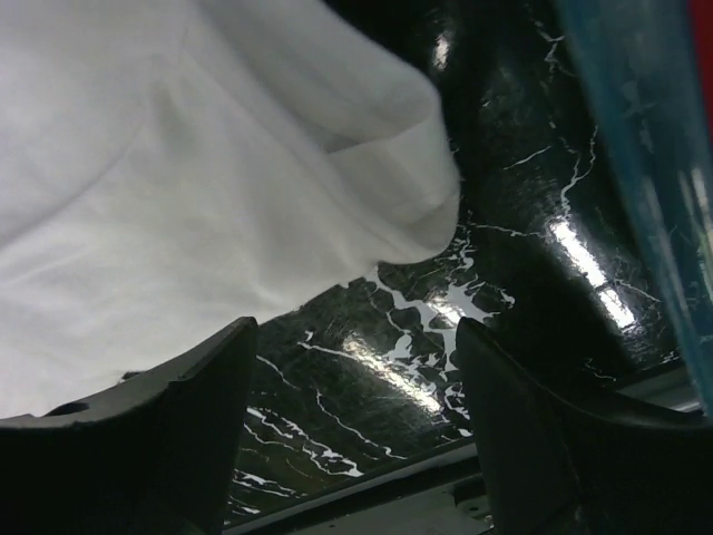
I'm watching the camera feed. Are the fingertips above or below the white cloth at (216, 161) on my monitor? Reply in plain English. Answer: In the shot, the fingertips are below the white cloth at (216, 161).
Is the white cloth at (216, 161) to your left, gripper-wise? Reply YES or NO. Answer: YES
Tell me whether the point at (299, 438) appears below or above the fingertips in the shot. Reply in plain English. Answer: In the shot, the point at (299, 438) is below the fingertips.
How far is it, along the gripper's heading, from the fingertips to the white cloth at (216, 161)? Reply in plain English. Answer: About 3.6 centimeters along the axis.
